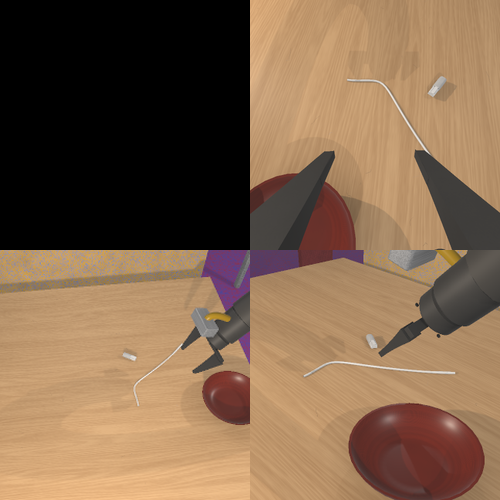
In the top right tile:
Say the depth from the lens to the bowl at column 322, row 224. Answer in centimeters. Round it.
17
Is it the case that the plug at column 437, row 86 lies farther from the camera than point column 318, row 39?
nope
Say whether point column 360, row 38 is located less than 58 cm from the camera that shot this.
yep
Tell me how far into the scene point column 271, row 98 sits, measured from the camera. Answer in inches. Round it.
9
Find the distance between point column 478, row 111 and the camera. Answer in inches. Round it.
9
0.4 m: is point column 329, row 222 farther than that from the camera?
nope
